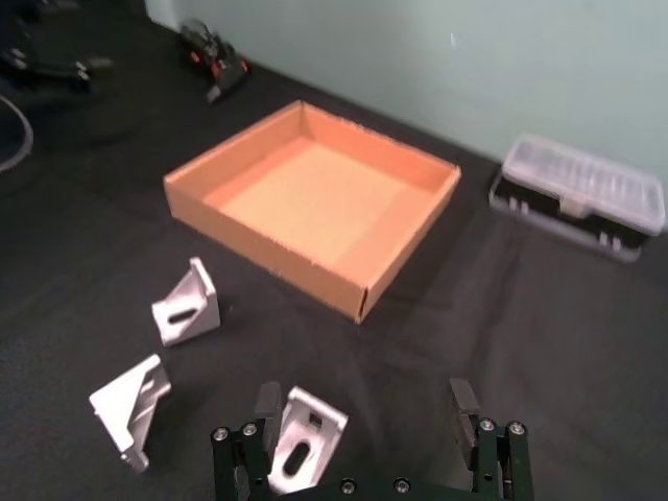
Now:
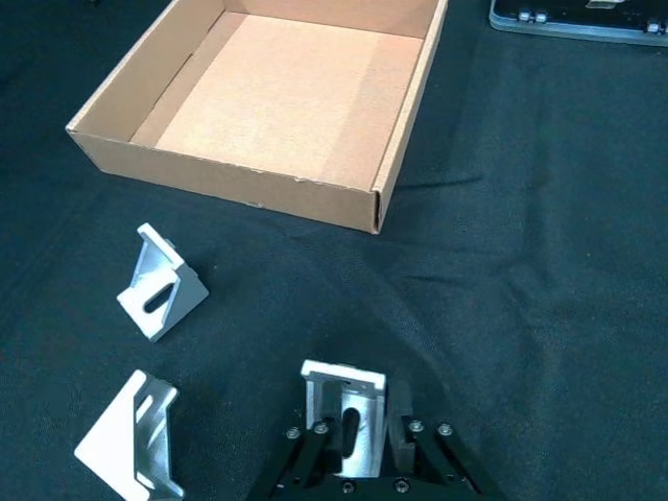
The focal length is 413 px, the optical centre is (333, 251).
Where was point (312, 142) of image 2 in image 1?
[332, 243]
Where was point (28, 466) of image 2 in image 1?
[37, 407]
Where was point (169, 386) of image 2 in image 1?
[167, 381]
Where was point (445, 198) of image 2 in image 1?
[418, 313]
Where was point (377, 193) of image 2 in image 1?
[366, 289]
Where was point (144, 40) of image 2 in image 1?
[237, 138]
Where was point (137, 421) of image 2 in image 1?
[140, 392]
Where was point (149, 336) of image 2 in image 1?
[165, 341]
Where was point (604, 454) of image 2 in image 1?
out of view
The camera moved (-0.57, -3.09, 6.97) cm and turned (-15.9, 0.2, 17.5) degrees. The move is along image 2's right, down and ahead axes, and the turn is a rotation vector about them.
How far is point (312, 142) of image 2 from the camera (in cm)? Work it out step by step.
In image 1: (332, 243)
Lens distortion: small
Without the rotation = (332, 243) rotated by (15.9, -0.2, -17.5) degrees = (310, 127)
Parallax in y = 127 - 142 = -15 px
Pixels from centre = 127 - 251 = -124 px
Depth = (focal length · move down - pixels from centre · move ahead) / parallax = (413 · (-3.09) - (-124) · 6.97) / (-15) = (-1276.17 - (-864.28)) / (-15) = -411.89 / (-15) = 27.5 cm
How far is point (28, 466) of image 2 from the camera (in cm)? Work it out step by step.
In image 1: (37, 407)
Lens distortion: small
Without the rotation = (37, 407) rotated by (15.9, -0.2, -17.5) degrees = (100, 361)
Parallax in y = 361 - 466 = -105 px
Pixels from centre = 361 - 251 = 110 px
Depth = (focal length · move down - pixels from centre · move ahead) / parallax = (413 · (-3.09) - 110 · 6.97) / (-105) = (-1276.17 - 766.7) / (-105) = -2042.87 / (-105) = 19.5 cm
